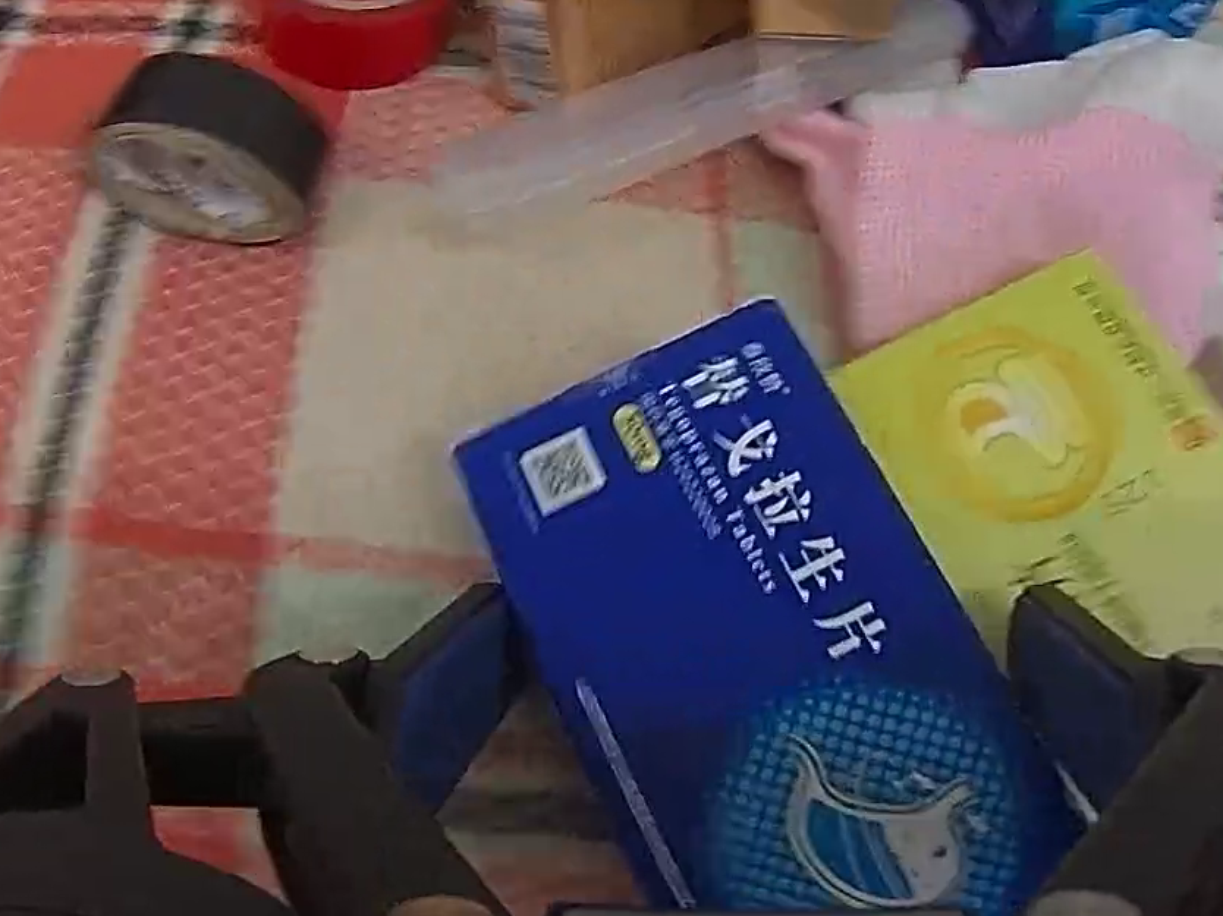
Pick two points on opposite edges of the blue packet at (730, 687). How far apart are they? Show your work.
Actual size ≈ 5.2 cm
Edge pixels: (581, 760), (947, 583)
Apparent size = sqrt((947 - 581)^2 + (760 - 583)^2) = 407 px
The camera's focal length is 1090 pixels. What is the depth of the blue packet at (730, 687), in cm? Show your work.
Depth = focal length * actual size / apparent size = 1090 * 5.2 / 407 = 13.9 cm
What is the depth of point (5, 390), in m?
0.15
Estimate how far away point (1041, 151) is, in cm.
20.0
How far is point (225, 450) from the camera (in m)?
0.16
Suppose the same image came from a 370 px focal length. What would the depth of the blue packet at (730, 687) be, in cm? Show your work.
Depth = focal length * actual size / apparent size = 370 * 5.2 / 407 = 4.7 cm
